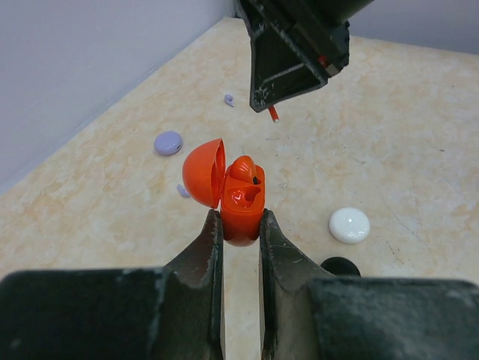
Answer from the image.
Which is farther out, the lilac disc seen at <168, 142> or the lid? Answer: The lilac disc
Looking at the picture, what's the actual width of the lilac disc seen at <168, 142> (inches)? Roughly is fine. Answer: Around 2 in
